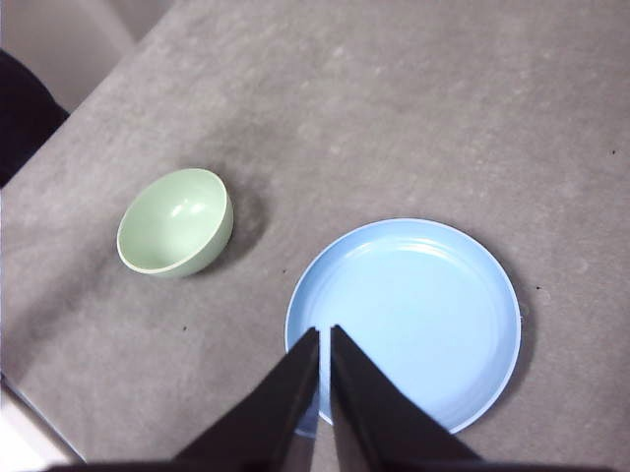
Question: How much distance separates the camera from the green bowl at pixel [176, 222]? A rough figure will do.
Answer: around 22 inches

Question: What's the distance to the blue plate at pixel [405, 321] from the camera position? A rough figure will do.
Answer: around 16 inches

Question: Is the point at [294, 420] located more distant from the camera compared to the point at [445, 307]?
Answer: no

